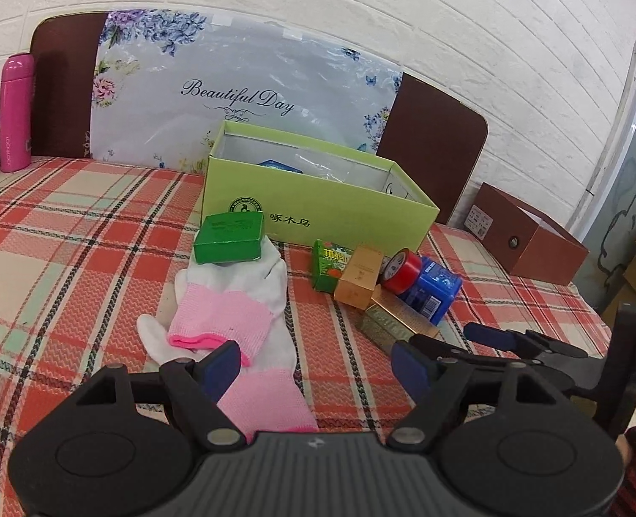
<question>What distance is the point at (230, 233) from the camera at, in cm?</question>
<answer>About 27.2 centimetres from the camera.</answer>
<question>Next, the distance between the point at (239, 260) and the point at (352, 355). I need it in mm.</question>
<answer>Approximately 127 millimetres.</answer>
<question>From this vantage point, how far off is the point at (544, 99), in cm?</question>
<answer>About 50.0 centimetres from the camera.</answer>
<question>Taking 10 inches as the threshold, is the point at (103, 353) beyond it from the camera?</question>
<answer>no</answer>
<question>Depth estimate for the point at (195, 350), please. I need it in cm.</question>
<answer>Maybe 20.4 centimetres.</answer>
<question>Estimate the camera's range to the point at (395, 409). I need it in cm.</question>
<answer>It's roughly 22.2 centimetres from the lens.</answer>
